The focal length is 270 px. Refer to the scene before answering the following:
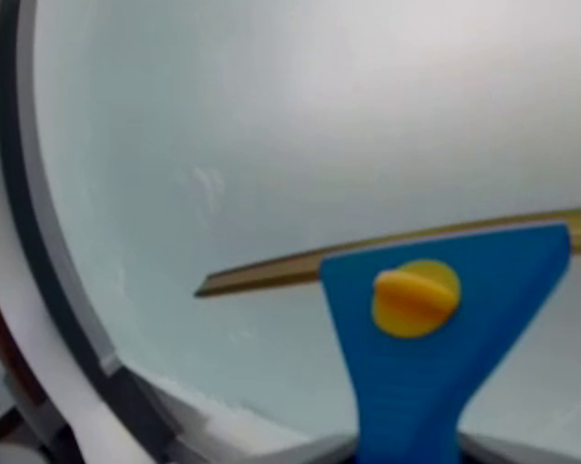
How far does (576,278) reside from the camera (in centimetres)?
6.0

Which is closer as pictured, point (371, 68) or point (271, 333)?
point (371, 68)

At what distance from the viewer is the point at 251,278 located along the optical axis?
17.9 cm

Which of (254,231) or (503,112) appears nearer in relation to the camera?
(503,112)

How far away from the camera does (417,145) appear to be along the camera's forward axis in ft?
0.31

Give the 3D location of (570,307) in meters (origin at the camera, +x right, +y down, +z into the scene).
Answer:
(0.101, 0.023, 0.063)

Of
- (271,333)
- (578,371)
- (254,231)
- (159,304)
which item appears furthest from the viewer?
(159,304)

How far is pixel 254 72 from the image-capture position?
0.14 metres

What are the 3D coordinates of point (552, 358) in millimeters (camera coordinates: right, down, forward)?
(105, 50, 69)

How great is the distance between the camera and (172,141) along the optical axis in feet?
0.66

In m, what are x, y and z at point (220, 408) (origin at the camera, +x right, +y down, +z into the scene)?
(-0.110, 0.223, 0.339)

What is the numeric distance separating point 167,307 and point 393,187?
287mm

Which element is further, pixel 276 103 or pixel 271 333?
pixel 271 333

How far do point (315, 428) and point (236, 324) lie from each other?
114 mm

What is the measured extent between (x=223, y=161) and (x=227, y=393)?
0.840ft

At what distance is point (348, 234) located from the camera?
4.91 inches

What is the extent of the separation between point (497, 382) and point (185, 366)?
1.217 ft

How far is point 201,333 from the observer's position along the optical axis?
272 mm

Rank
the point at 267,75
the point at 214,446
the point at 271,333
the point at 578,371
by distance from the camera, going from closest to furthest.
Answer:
the point at 578,371
the point at 267,75
the point at 271,333
the point at 214,446

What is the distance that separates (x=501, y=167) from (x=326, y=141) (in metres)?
0.07

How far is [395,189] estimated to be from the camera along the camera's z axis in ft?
0.34

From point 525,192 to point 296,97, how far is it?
0.331 feet

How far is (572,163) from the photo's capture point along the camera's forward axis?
0.06 metres
